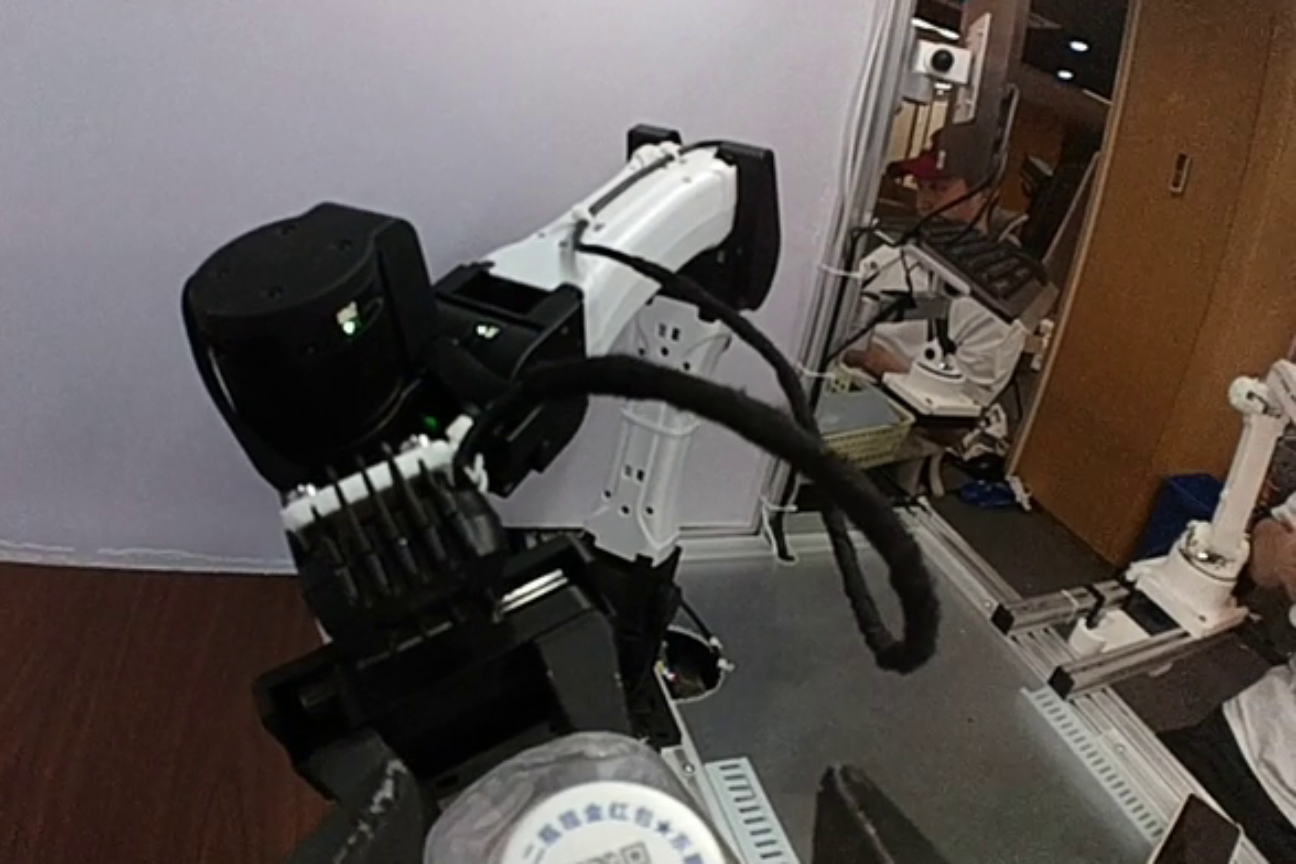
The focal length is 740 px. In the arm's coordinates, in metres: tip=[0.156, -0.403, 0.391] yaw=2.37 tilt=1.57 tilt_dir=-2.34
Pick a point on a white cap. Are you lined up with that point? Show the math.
White cap: at (618, 849)
Spot straight below the gripper: below the image
Offset right in the image ≈ -0.002 m
Offset up in the image ≈ -0.017 m, after correcting for the viewing angle (in raw pixels, the point is above the landing spot)
Image right, in the arm's axes = (cos(yaw), sin(yaw)) = (cos(2.37), sin(2.37)) = (-0.717, 0.697)
Image up, in the arm's axes = (-sin(yaw), cos(yaw)) = (-0.697, -0.717)
Move = offset right * image right + offset up * image up = -0.002 * (-0.717, 0.697) + (-0.017) * (-0.697, -0.717) = (0.013, 0.011) m
New position = tip + move = (0.156, -0.403) + (0.013, 0.011) = (0.169, -0.392) m
Length of the move = sqrt(0.013^2 + 0.011^2) = 0.017 m
Lined up (within 0.02 m)? 0.017 < 0.02, so yes
